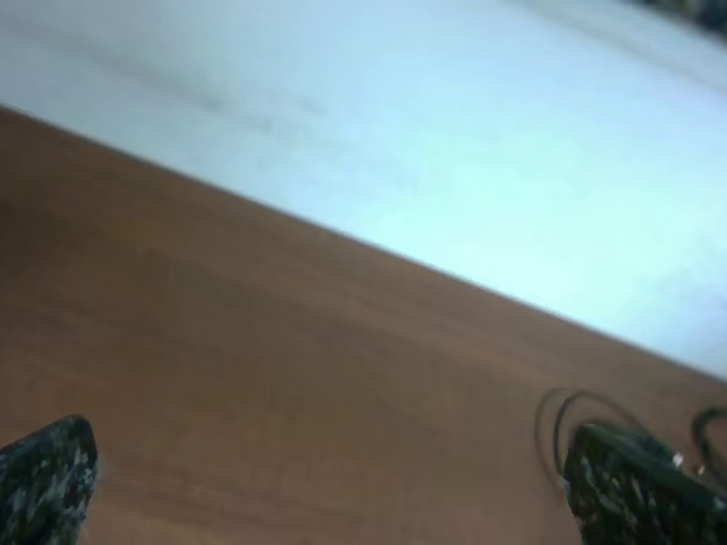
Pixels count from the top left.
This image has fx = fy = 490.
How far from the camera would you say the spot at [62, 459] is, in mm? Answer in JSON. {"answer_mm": 80}
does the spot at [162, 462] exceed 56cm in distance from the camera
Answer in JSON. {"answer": false}
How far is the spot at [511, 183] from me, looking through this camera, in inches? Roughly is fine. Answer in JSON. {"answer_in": 25}
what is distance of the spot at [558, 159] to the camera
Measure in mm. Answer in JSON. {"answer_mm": 593}
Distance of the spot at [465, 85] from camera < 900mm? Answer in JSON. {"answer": true}
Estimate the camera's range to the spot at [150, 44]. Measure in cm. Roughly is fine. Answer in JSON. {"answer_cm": 56}
